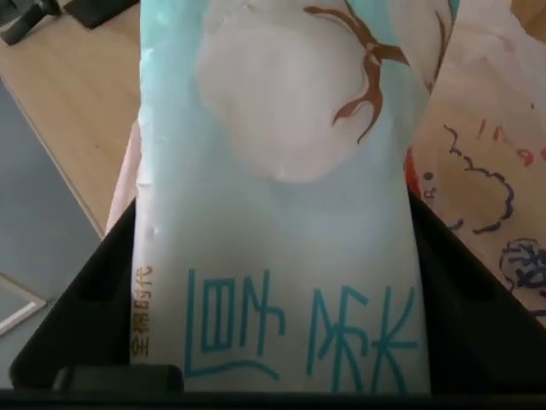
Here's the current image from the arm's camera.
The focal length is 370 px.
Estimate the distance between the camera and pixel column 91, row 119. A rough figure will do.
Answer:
0.50 m
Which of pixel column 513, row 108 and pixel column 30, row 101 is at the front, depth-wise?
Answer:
pixel column 513, row 108
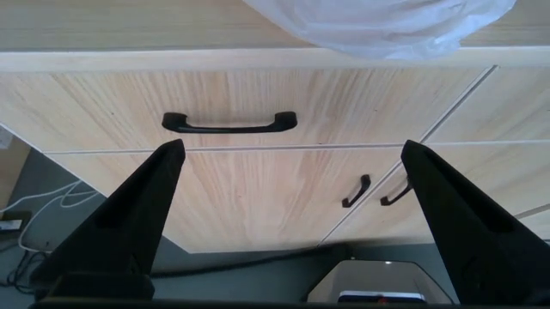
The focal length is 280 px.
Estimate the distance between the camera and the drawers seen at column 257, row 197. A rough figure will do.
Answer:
0.47 m
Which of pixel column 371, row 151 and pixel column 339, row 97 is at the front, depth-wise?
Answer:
pixel column 339, row 97
